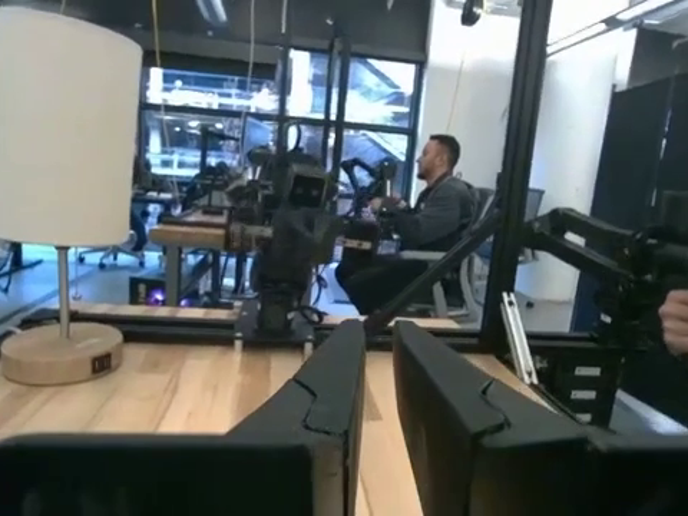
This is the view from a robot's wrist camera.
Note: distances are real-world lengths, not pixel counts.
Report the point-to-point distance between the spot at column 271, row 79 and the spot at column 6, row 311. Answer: roughly 9.2 feet
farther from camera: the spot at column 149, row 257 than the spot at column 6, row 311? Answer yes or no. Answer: yes
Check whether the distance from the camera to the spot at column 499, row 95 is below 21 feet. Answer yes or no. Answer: yes
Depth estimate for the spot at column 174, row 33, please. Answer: roughly 13.4 feet
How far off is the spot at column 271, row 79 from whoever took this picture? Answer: roughly 13.8 feet
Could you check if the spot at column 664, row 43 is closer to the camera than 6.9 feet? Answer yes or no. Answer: no
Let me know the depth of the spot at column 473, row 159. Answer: roughly 14.7 feet
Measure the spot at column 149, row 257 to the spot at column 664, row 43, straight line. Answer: roughly 16.2 feet
